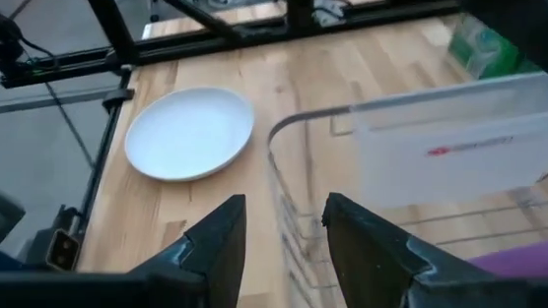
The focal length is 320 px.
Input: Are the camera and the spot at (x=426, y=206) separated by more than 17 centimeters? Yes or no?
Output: Yes
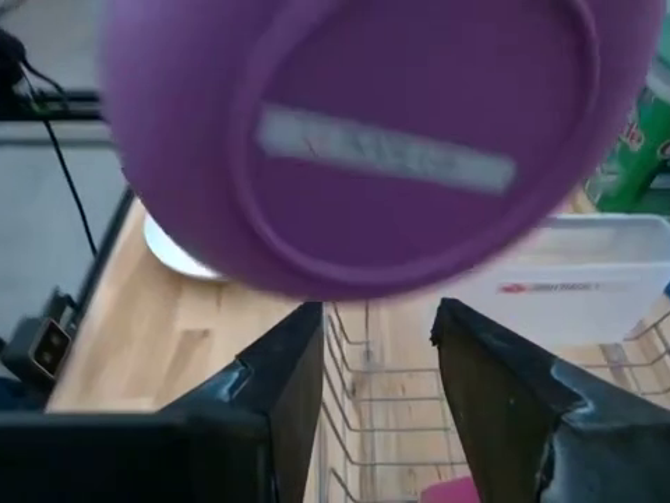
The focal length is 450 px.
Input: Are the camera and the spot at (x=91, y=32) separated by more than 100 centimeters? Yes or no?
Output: Yes
